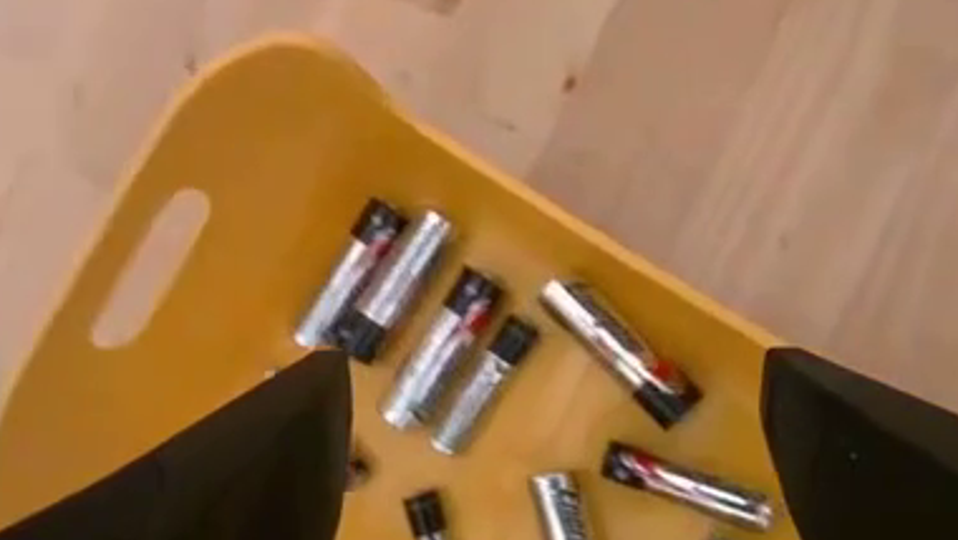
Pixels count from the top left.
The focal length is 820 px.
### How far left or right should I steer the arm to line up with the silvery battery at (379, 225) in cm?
left: 3.9 cm

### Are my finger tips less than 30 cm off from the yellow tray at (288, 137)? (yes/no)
yes

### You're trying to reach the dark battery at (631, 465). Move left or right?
right

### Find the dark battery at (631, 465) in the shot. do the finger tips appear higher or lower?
higher

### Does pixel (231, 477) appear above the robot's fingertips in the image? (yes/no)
no

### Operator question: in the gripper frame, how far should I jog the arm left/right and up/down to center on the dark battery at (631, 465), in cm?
right: 2.5 cm, then down: 6.0 cm

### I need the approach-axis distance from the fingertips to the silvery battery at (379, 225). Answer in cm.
about 11.4 cm

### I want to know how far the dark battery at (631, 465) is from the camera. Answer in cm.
about 19.5 cm

